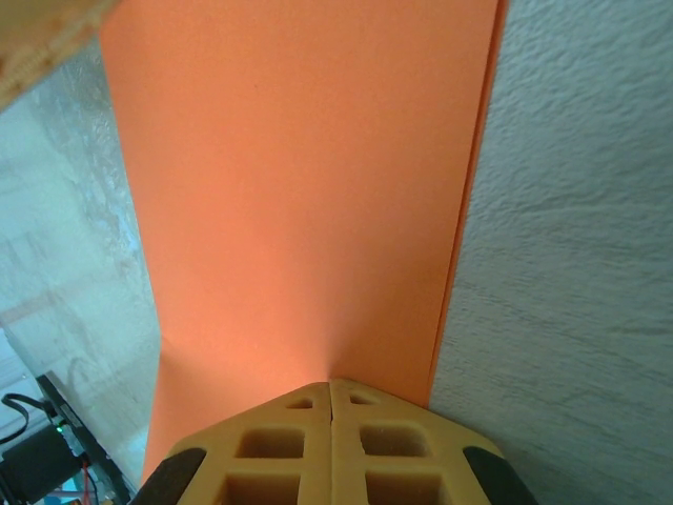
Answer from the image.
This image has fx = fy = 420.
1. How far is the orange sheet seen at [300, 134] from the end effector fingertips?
5.9 cm.
